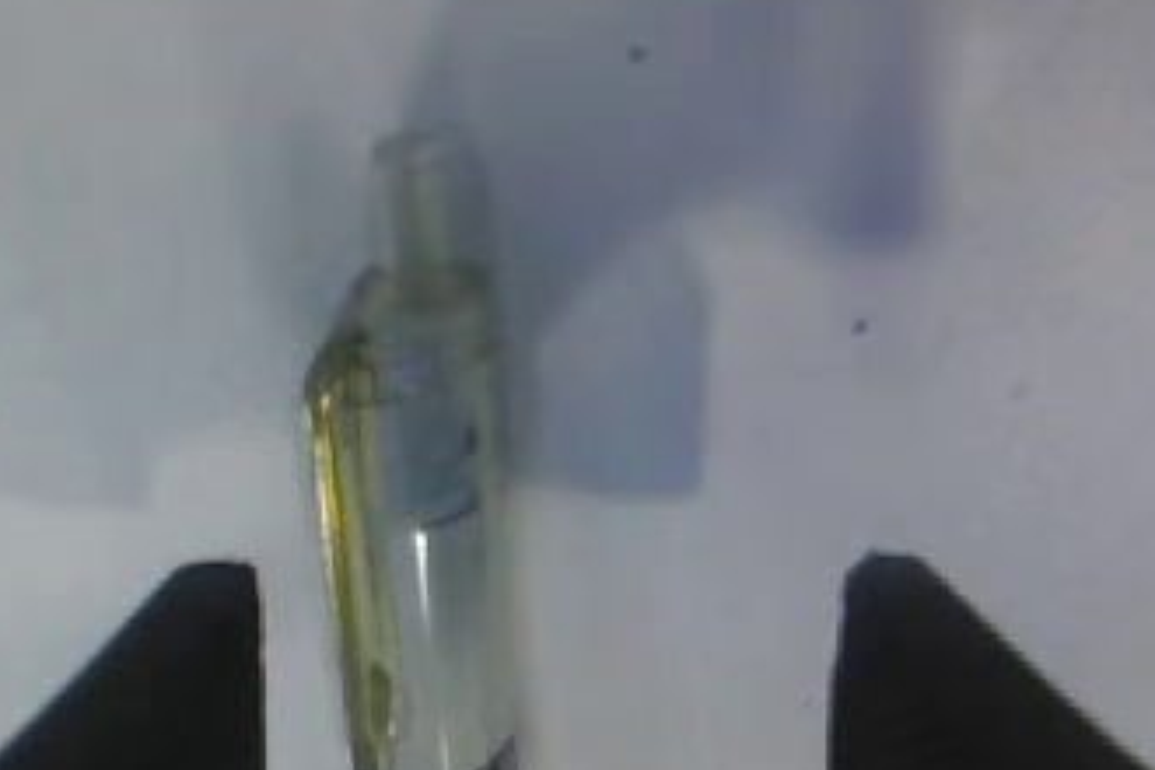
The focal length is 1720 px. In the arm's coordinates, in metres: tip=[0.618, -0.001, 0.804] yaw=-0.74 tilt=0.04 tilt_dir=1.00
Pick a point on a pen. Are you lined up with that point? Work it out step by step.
Pen: pixel (435, 642)
Going straight down, the gripper lands at: (546, 506)
Error right in the image ≈ -0.009 m
Error up in the image ≈ -0.008 m
Image right, in the arm's axes = (cos(yaw), sin(yaw)) = (cos(-0.74), sin(-0.74)) = (0.738, -0.674)
Image up, in the arm's axes = (-sin(yaw), cos(yaw)) = (0.674, 0.738)
Move = error right × image right + error up × image up = -0.009 × (0.738, -0.674) + (-0.008) × (0.674, 0.738) = (-0.012, 0.000) m
Target = tip + move = (0.618, -0.001) + (-0.012, 0.000) = (0.606, -0.001) m
Length of the move = √((-0.012)² + 0.000²) = 0.012 m
Lined up (within 0.02 m)? 0.012 < 0.02, so yes
